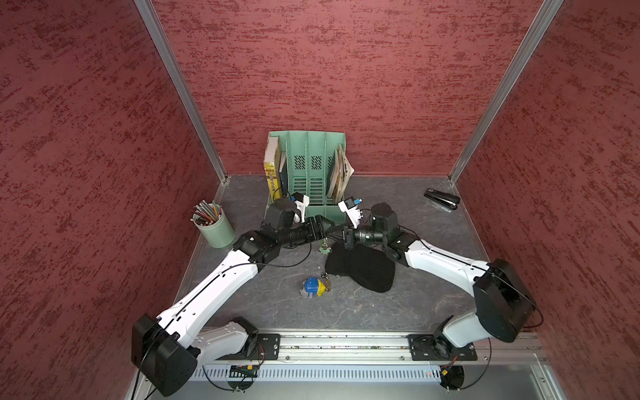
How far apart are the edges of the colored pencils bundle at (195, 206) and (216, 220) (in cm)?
9.0
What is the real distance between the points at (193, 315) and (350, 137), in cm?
88.7
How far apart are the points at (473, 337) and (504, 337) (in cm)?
12.8
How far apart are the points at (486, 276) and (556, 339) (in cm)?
51.1
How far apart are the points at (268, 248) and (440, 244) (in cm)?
75.8
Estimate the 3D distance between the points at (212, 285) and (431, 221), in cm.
91.4
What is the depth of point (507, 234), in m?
0.908
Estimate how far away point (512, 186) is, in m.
0.882
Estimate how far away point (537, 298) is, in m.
0.774
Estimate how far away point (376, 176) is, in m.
1.248
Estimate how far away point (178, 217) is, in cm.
90.9
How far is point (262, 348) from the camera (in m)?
0.747
